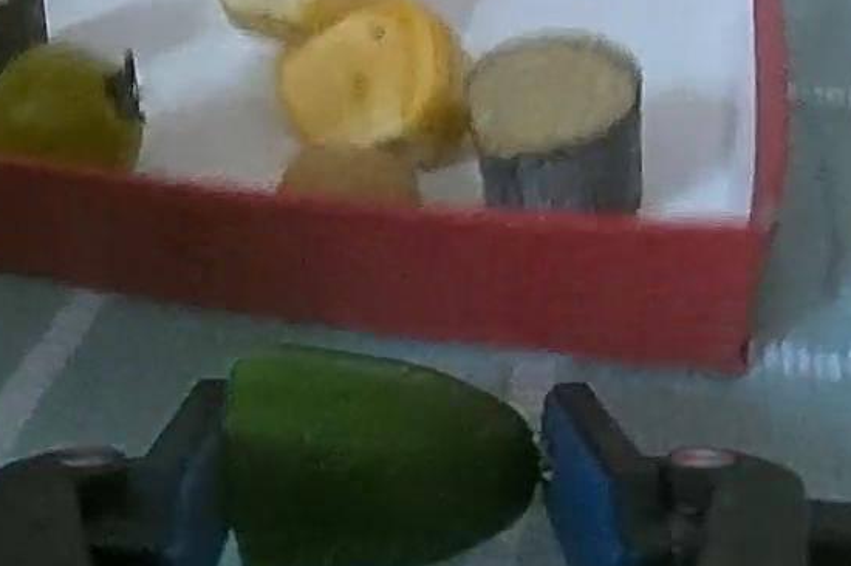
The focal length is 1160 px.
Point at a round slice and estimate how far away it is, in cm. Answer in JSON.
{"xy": [557, 98], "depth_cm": 23.1}
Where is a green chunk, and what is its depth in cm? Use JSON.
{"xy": [359, 467], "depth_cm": 12.9}
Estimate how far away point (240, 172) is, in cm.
26.8
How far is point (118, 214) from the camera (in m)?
0.216
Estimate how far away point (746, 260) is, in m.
0.191
